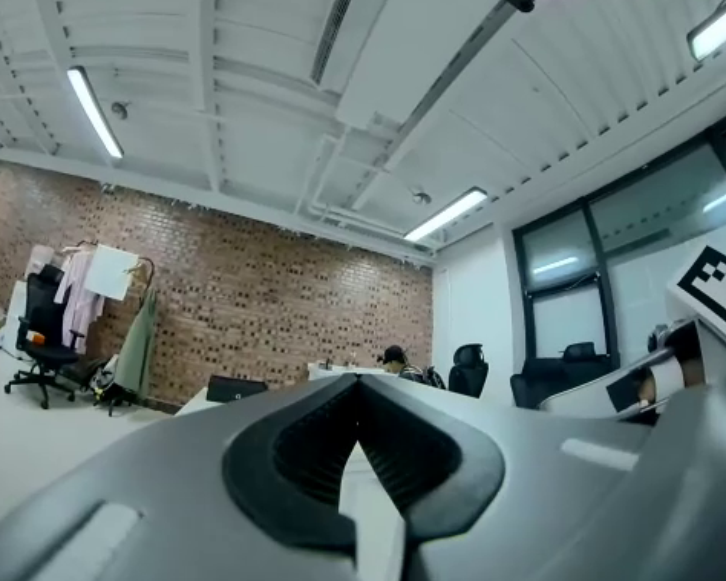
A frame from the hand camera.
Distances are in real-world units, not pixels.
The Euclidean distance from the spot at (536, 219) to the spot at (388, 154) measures 2.11 metres.
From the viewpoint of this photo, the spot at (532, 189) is 2.19 metres away.
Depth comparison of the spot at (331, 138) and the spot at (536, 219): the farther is the spot at (536, 219).
